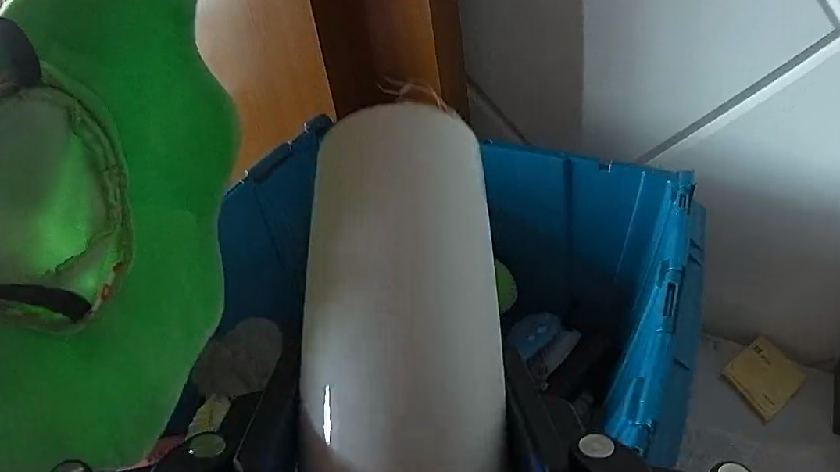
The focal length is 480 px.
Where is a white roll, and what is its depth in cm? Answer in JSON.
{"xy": [401, 328], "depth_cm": 9.3}
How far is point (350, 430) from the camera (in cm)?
8.5
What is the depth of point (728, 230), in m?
0.491
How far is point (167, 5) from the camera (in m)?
0.145
